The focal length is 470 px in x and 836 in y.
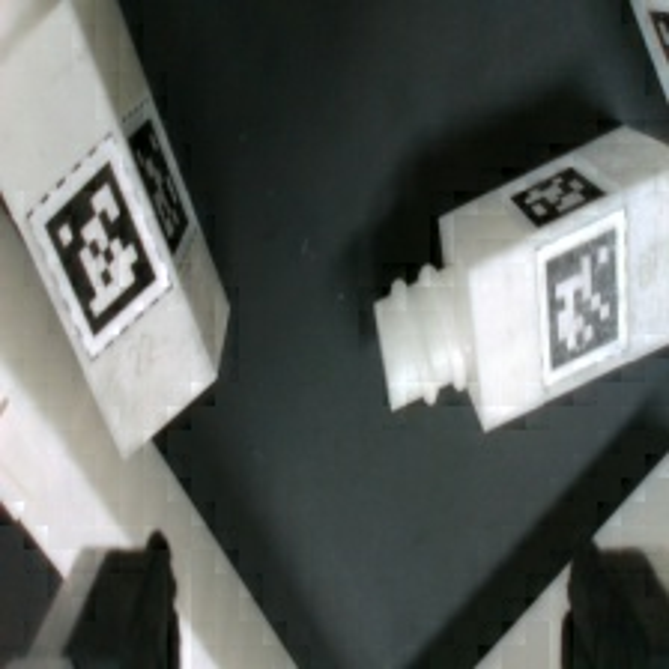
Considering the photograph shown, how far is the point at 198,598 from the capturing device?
15.0 cm

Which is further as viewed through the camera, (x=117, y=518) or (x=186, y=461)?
(x=186, y=461)

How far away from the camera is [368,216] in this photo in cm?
15.3

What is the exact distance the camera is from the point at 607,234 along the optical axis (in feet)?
0.432

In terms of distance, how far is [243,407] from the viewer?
0.538 feet

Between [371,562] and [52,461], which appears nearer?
[52,461]

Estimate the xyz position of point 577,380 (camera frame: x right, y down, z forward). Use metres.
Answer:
(0.071, 0.009, 0.141)

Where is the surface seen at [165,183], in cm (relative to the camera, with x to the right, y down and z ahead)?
(-4.8, -2.3, 13.1)

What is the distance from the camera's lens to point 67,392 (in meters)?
0.133

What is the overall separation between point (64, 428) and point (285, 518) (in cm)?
7.4

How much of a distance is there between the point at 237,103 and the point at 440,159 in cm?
6.4

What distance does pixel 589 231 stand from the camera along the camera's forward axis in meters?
0.131

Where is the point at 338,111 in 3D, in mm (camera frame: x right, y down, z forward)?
(0, -38, 145)

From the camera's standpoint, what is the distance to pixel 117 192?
0.110 meters

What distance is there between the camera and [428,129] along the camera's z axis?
0.485 feet

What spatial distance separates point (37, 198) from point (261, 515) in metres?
0.095

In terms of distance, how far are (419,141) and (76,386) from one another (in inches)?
4.29

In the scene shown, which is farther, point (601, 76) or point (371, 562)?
point (371, 562)

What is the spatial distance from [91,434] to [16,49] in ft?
0.205

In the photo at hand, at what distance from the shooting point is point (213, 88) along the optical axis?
14.1 cm

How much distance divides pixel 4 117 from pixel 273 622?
0.131 m
